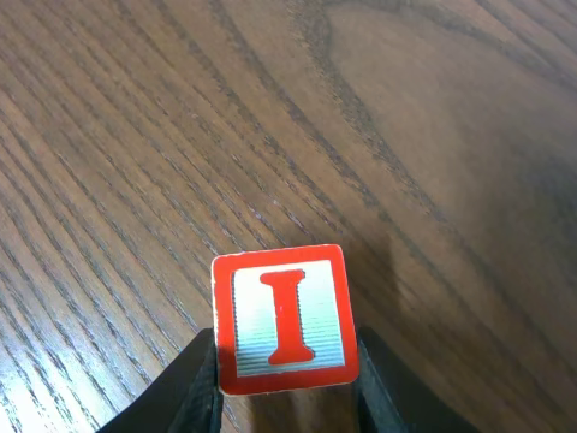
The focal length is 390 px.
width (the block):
1.2 in
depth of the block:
3.3 in
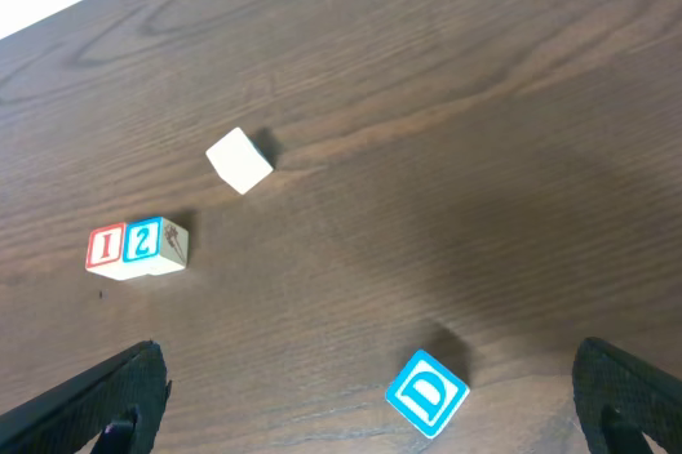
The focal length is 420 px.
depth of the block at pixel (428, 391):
7.9 in
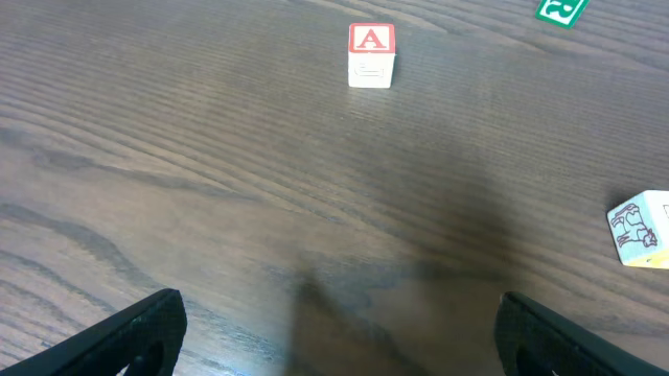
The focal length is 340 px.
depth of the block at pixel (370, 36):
8.7 in
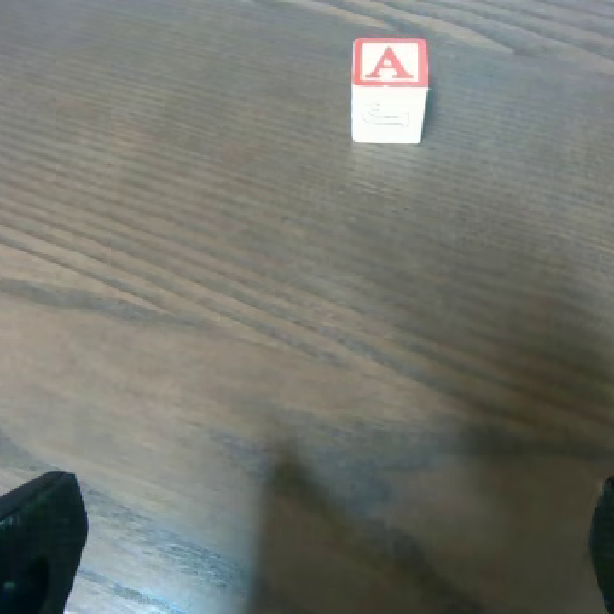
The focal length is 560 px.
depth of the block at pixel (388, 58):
8.7 in
